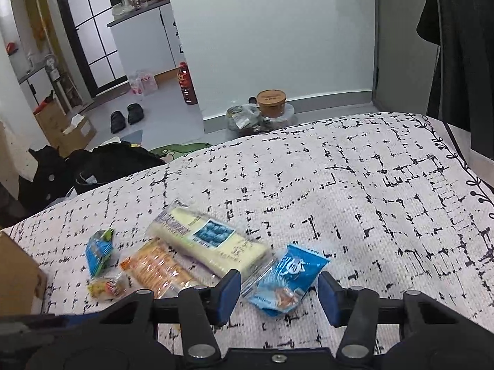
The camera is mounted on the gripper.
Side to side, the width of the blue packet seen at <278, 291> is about 31 millimetres.
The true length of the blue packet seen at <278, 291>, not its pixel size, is 58 millimetres.
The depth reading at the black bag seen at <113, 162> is 891 millimetres.
